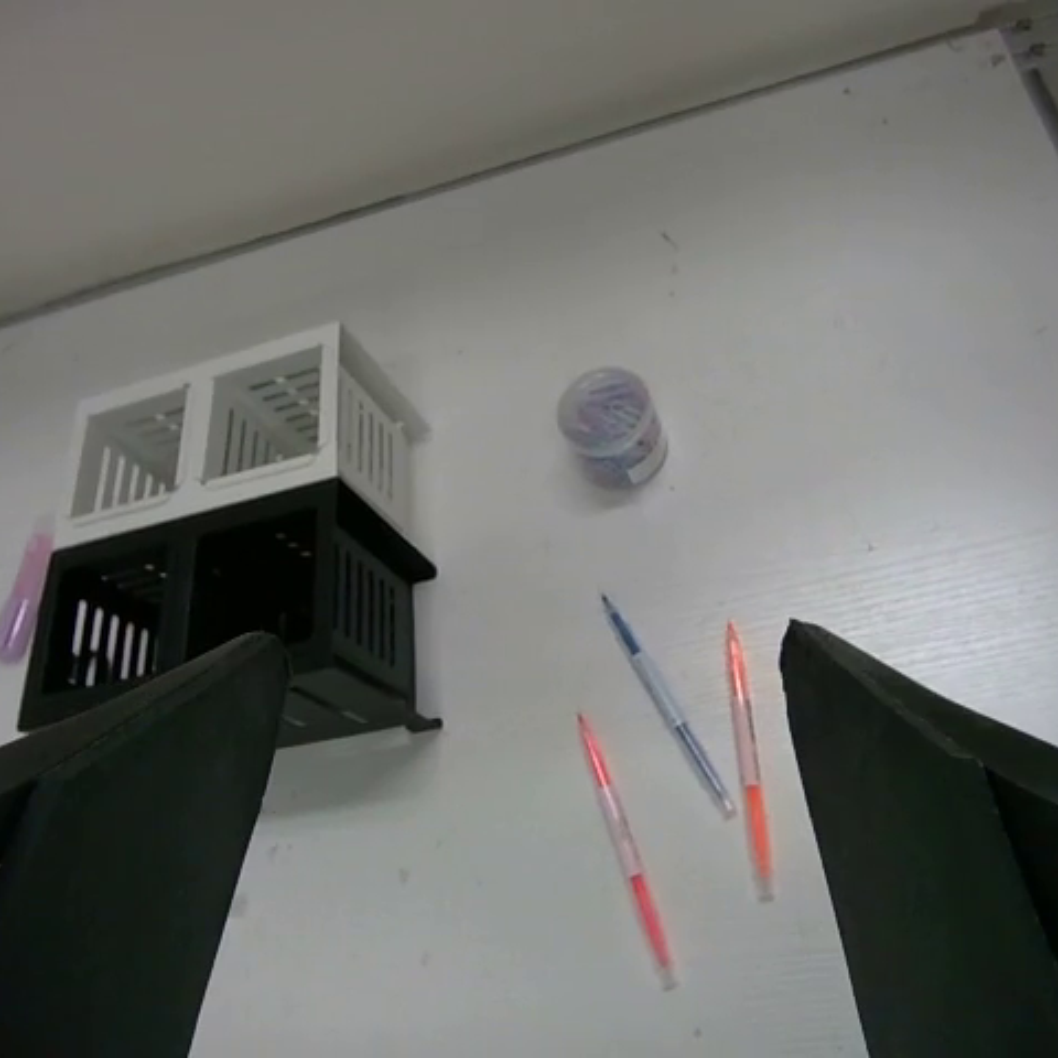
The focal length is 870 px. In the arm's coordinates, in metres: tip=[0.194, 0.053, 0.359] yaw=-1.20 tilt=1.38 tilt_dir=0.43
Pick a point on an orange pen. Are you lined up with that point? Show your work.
Orange pen: pixel (741, 704)
Spot straight below the gripper: (758, 879)
Offset right in the image: about 0.001 m
Offset up in the image: about 0.089 m
Image right, in the arm's axes = (cos(yaw), sin(yaw)) = (cos(-1.20), sin(-1.20)) = (0.362, -0.932)
Image up, in the arm's axes = (-sin(yaw), cos(yaw)) = (0.932, 0.362)
Move = offset right * image right + offset up * image up = 0.001 * (0.362, -0.932) + 0.089 * (0.932, 0.362) = (0.083, 0.031) m
Target = tip + move = (0.194, 0.053) + (0.083, 0.031) = (0.277, 0.084) m
Length of the move = sqrt(0.083^2 + 0.031^2) = 0.089 m
Lined up (within 0.02 m)? 0.089 >= 0.02, so no
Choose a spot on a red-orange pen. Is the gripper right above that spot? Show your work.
Red-orange pen: pixel (613, 814)
Spot straight below the gripper: (758, 879)
Offset right in the image: about -0.072 m
Offset up in the image: about 0.036 m
Image right, in the arm's axes = (cos(yaw), sin(yaw)) = (cos(-1.20), sin(-1.20)) = (0.362, -0.932)
Image up, in the arm's axes = (-sin(yaw), cos(yaw)) = (0.932, 0.362)
Move = offset right * image right + offset up * image up = -0.072 * (0.362, -0.932) + 0.036 * (0.932, 0.362) = (0.007, 0.080) m
Target = tip + move = (0.194, 0.053) + (0.007, 0.080) = (0.201, 0.133) m
Length of the move = sqrt(0.007^2 + 0.080^2) = 0.080 m
Lined up (within 0.02 m)? 0.080 >= 0.02, so no
